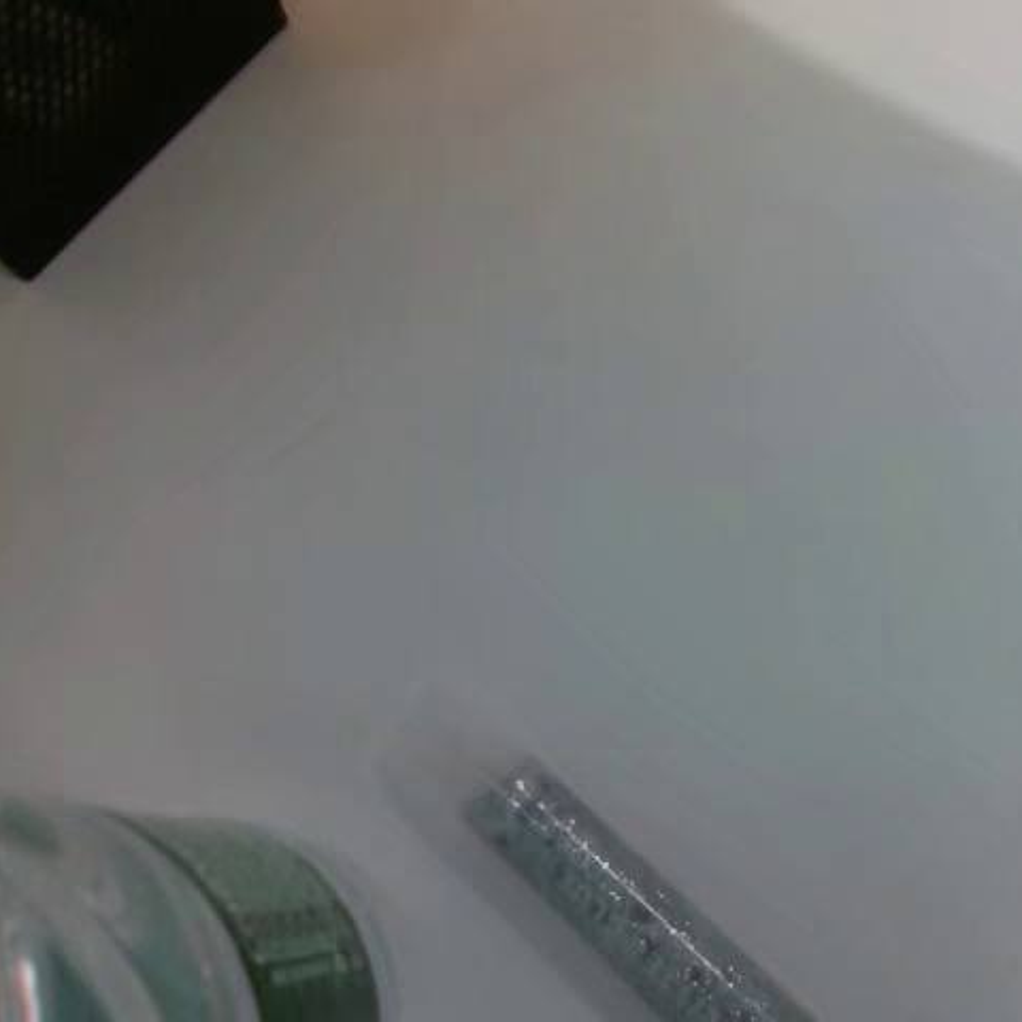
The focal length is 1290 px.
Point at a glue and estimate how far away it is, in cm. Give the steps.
Position in the image: (610, 905)
Endpoints: (601, 954), (666, 884)
Apparent size = √((666 − 601)² + (954 − 884)²) = 96 px
Actual size ≈ 1.5 cm
Depth = focal length × actual size / apparent size = 1290 × 1.5 / 96 = 20.2 cm
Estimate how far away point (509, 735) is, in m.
0.210
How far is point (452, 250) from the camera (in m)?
0.235
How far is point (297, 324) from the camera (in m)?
0.232
